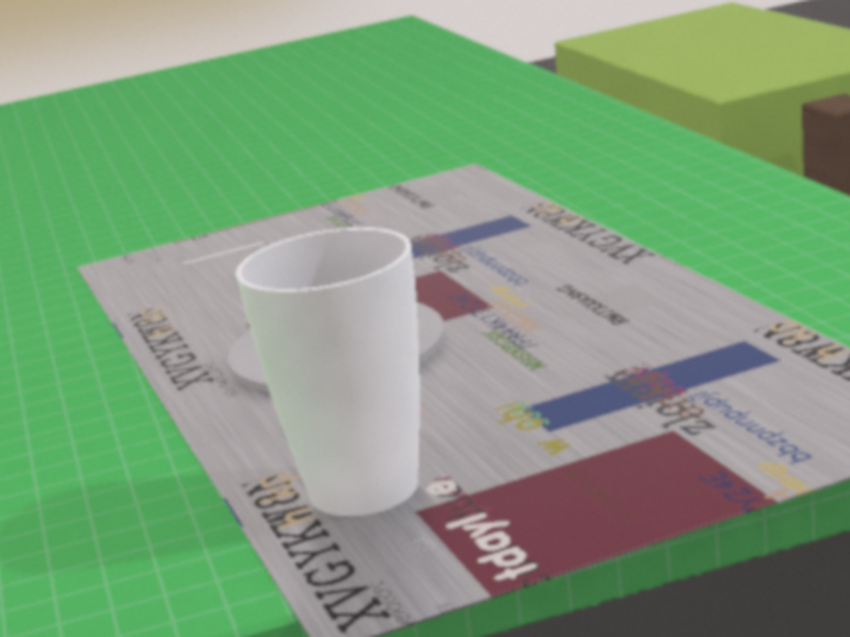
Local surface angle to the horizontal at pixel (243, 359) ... 0 degrees
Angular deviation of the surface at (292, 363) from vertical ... 5 degrees
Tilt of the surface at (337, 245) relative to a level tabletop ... 88 degrees
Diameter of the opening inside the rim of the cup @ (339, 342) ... 5.7cm
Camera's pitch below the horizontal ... 21 degrees
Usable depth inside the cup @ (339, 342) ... 8.7cm
